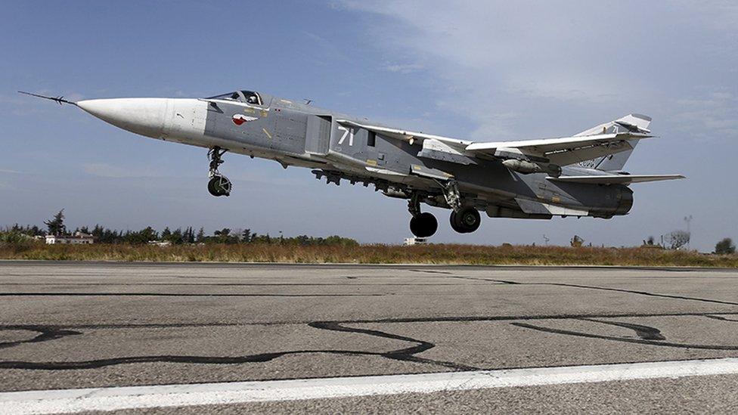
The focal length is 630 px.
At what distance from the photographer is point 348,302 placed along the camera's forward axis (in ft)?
23.4

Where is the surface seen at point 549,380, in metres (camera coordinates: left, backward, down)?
(-0.99, -3.49, 0.95)

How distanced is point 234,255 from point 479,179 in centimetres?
1134

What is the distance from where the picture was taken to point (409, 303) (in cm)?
724

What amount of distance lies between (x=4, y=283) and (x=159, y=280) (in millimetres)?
2060

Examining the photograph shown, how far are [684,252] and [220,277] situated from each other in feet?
144

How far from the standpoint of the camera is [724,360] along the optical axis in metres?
4.28

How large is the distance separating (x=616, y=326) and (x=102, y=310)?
4.79m

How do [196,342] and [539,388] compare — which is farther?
[196,342]

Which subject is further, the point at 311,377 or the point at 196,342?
the point at 196,342

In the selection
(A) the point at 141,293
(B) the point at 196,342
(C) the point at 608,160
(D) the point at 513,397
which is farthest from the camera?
(C) the point at 608,160

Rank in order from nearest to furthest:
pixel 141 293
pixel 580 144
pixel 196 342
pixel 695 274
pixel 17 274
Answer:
pixel 196 342 < pixel 141 293 < pixel 17 274 < pixel 695 274 < pixel 580 144

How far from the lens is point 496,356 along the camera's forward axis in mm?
4191

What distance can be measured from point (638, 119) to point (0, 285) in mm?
29523

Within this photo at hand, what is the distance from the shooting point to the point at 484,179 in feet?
85.2

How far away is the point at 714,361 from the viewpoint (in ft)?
13.8

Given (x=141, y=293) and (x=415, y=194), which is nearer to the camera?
(x=141, y=293)

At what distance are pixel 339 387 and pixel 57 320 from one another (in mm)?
3140

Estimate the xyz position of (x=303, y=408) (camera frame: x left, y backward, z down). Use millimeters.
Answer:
(288, -2793, 885)

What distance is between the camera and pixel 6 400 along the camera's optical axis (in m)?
2.77

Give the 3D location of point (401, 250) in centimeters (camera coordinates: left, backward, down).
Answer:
(-172, -3322, 226)

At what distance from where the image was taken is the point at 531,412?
285 cm

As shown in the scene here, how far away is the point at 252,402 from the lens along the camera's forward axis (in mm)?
2859
